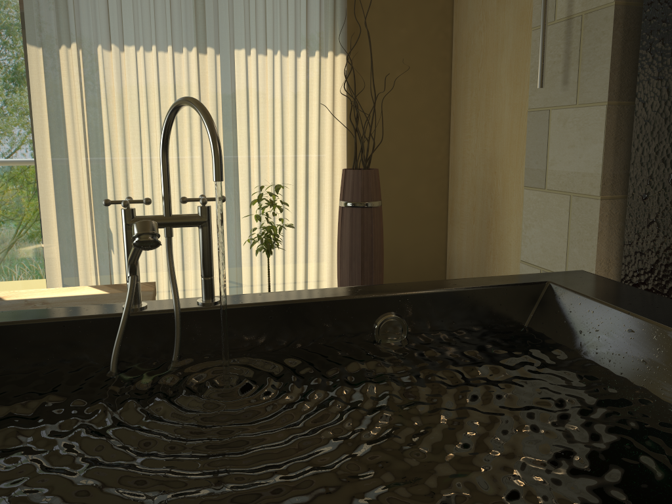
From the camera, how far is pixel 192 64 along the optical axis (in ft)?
10.7

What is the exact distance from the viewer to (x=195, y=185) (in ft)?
11.1

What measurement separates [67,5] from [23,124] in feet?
2.34

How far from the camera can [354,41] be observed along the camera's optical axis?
3.51 metres

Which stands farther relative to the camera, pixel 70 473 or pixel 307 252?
pixel 307 252

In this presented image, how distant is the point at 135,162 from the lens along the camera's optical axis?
3.29 m

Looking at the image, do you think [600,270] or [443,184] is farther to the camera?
[443,184]

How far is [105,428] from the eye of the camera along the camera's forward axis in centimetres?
100

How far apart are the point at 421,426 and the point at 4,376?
868 millimetres

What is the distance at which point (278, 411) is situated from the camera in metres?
1.06

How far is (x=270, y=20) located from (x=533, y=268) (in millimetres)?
2063

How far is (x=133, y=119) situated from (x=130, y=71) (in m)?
0.26

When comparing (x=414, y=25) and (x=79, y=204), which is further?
(x=414, y=25)

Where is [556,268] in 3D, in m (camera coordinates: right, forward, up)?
(0.84, 2.20, -0.09)

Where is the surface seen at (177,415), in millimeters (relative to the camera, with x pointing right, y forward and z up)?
(-285, 1047, -309)

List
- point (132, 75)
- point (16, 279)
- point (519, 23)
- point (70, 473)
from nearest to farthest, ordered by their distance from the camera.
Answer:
point (70, 473) → point (519, 23) → point (132, 75) → point (16, 279)

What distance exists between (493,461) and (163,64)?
2936 mm

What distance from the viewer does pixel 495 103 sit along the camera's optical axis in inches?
126

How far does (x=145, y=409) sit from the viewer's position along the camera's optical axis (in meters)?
1.07

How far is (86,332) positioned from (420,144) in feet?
9.23

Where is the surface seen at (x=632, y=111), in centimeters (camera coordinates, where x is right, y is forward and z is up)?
(98, 192, 43)

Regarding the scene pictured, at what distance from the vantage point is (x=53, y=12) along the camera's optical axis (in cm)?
305

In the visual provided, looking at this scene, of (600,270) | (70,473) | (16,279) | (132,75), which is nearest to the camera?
(70,473)
